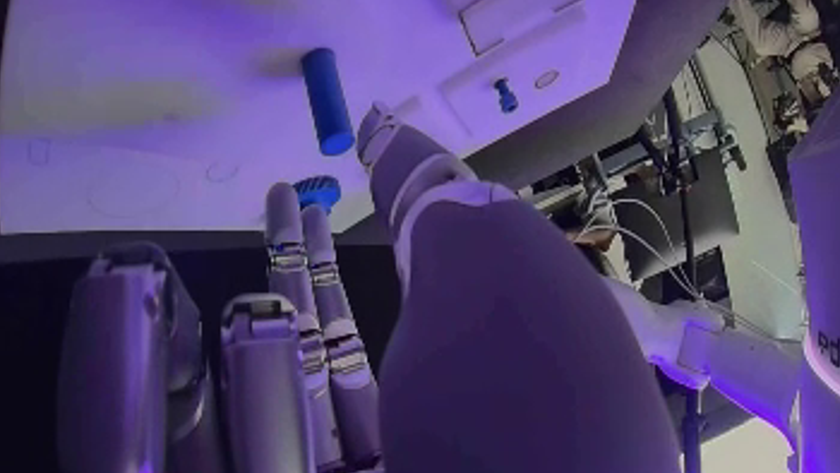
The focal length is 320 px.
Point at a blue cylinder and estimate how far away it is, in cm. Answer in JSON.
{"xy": [327, 99], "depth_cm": 13.0}
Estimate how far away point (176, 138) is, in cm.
15.2
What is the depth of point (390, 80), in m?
0.189
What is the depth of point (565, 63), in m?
0.226
